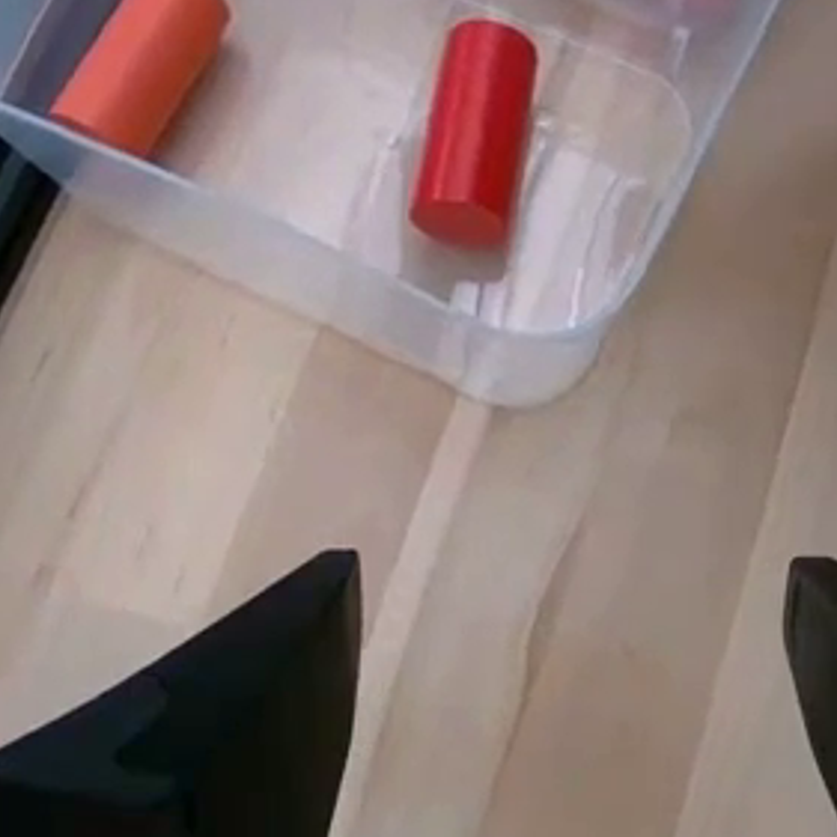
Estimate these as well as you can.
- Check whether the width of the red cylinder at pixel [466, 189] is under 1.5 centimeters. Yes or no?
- No.
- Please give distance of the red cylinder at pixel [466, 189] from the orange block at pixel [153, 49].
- ~10.7 centimeters.
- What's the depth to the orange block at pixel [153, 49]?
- ~29.0 centimeters.
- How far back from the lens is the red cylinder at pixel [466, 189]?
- ~27.2 centimeters.
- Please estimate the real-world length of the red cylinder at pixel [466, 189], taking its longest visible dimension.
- ~6.4 centimeters.
